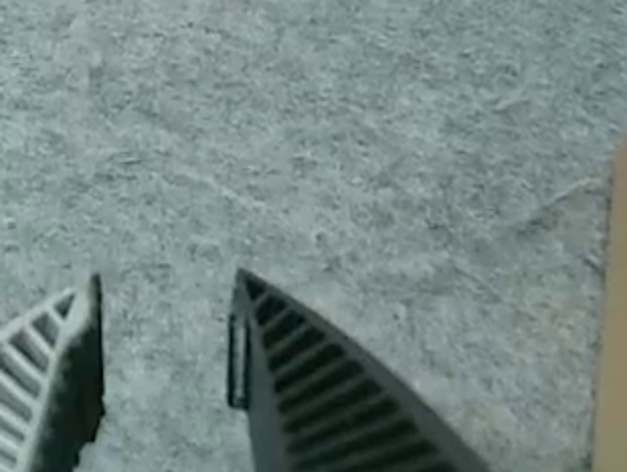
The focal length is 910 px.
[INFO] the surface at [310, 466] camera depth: 0.097 m.
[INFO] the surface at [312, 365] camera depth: 0.113 m.
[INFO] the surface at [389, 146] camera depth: 0.254 m.
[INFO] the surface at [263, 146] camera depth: 0.243 m.
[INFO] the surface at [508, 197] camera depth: 0.258 m.
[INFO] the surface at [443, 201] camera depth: 0.250 m.
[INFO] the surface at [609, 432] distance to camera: 0.224 m.
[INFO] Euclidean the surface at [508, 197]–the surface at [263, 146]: 0.069 m.
